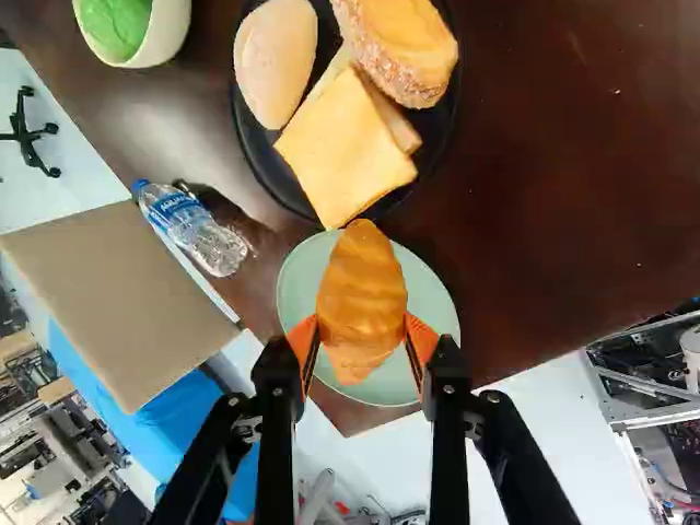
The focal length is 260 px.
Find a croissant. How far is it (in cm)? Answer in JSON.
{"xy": [363, 298], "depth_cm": 16.4}
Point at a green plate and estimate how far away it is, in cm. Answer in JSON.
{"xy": [389, 387], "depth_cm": 37.3}
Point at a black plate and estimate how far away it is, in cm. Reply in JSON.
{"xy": [433, 123], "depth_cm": 24.3}
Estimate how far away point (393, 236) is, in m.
0.306
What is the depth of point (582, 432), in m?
1.063
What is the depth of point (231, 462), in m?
0.113
